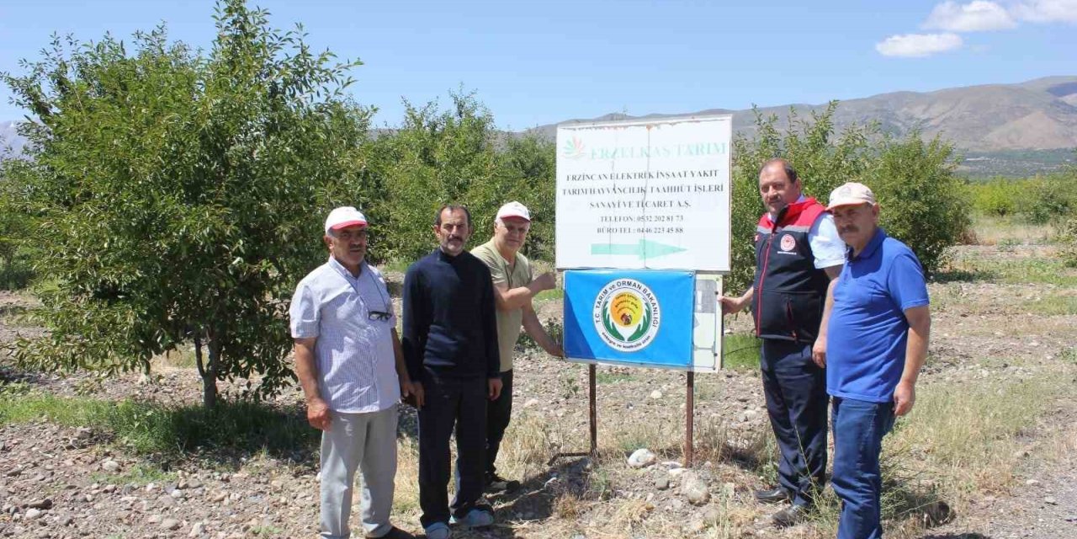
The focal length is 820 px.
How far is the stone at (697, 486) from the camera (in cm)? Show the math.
Edges: (695, 472), (695, 505)
Actual size: about 20.9 cm
Size in the image = 505 - 472 = 33 px
Distance from the camera = focal length * actual size / size in the image = 820 * 20.9 / 33 = 519.3 cm
